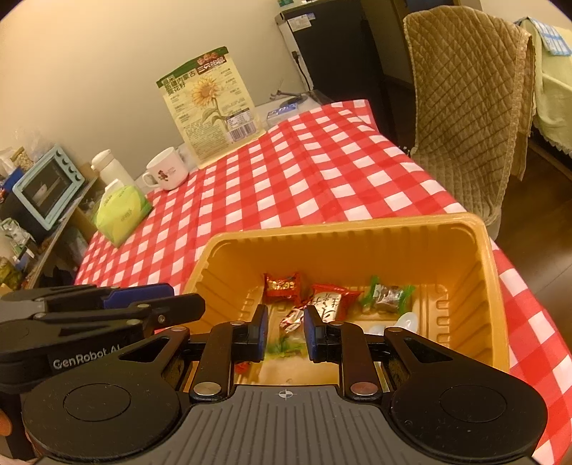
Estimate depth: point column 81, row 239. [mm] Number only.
1082
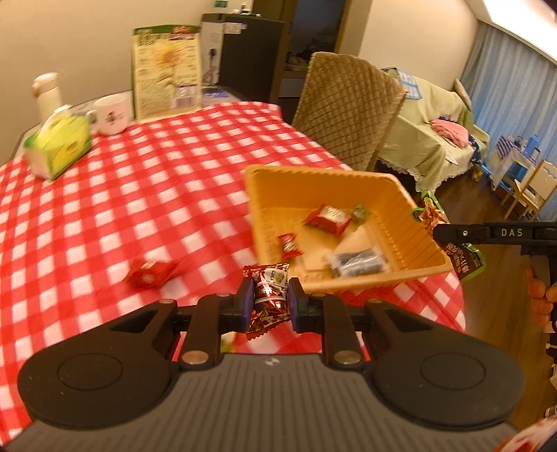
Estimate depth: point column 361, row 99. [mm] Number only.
865
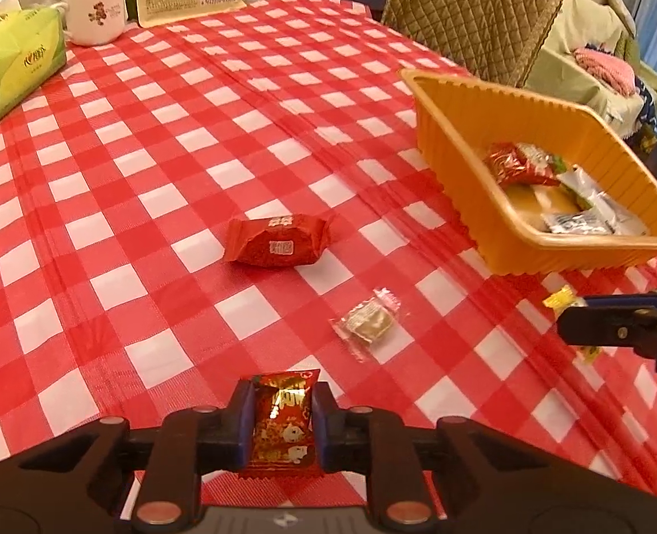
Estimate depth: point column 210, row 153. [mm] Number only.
323
